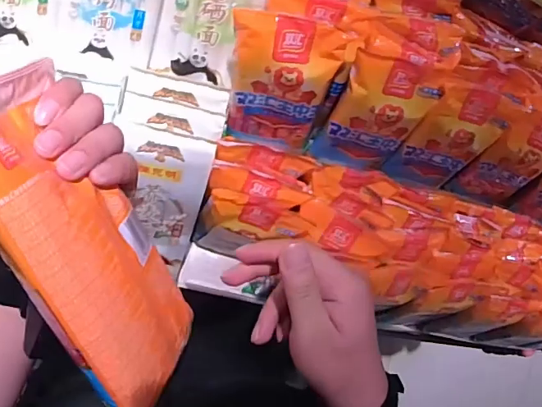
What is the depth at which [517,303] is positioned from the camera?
77.3cm

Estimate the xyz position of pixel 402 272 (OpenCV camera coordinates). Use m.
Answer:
(0.193, 0.095, 0.705)

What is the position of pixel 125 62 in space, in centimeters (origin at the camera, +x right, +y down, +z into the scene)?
(-18.2, -18.4, 61.7)

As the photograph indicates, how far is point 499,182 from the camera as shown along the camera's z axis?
29.54 inches

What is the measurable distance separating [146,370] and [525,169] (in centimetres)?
64.0

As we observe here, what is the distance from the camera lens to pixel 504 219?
778 millimetres

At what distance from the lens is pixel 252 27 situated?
0.524 metres

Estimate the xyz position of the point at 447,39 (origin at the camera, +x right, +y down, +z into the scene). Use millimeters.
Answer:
(244, -204, 612)

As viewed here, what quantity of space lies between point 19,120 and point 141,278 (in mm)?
125

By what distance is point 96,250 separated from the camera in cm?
27.4

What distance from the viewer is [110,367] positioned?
0.272 meters

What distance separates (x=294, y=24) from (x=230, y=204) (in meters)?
0.230

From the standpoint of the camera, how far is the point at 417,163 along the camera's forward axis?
725mm

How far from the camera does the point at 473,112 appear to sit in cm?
61.5

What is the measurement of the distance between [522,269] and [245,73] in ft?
1.892

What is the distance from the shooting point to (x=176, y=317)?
1.129 feet

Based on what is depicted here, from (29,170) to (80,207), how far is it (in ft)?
0.125
